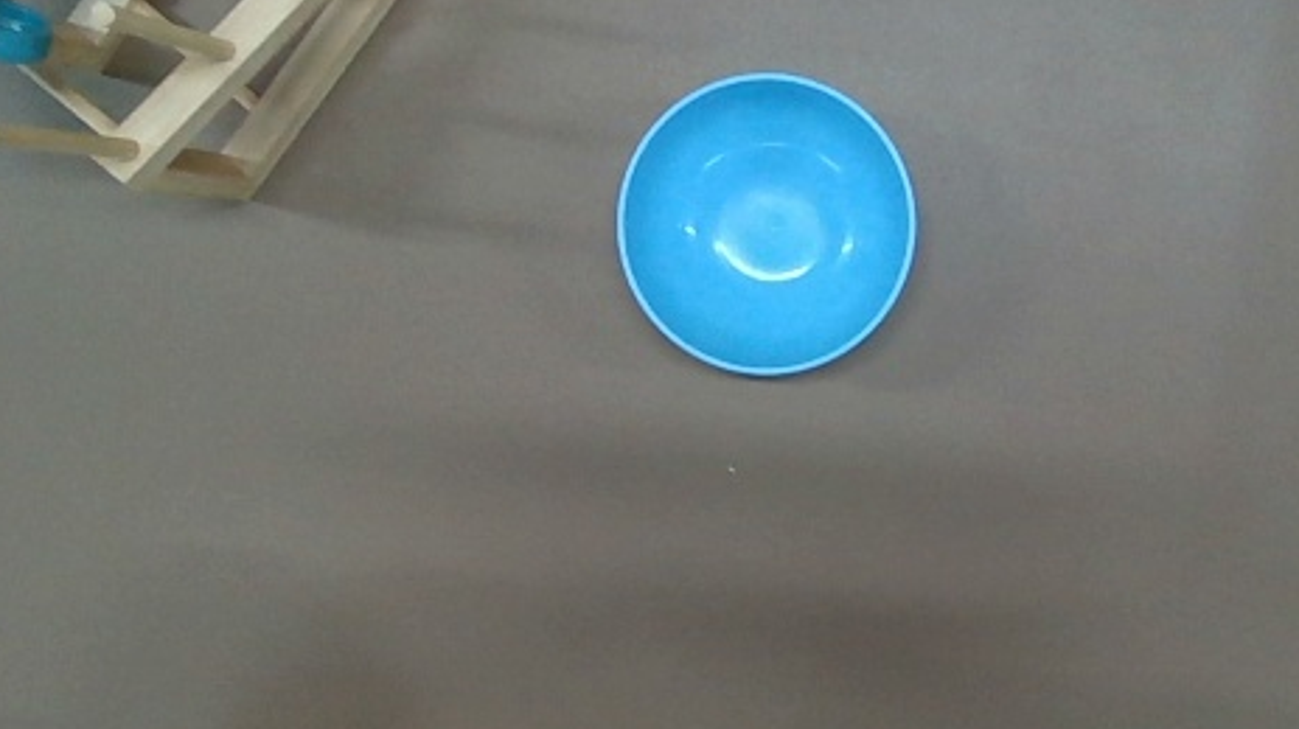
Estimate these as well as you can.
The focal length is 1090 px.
If I'm looking through this camera, how far away is the blue bowl near (767, 197)?
(A) 52 cm
(B) 84 cm
Answer:
(A)
Tell me how wide the blue bowl near (767, 197) is.
(A) 13 cm
(B) 26 cm
Answer:
(A)
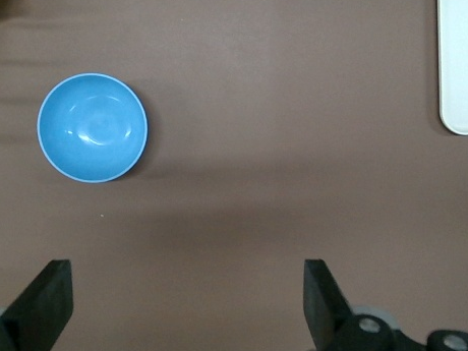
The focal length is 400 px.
If I'm looking through this camera, how far away is the blue bowl near (92, 124)?
(A) 129 cm
(B) 81 cm
(C) 203 cm
(D) 52 cm
Answer:
(D)
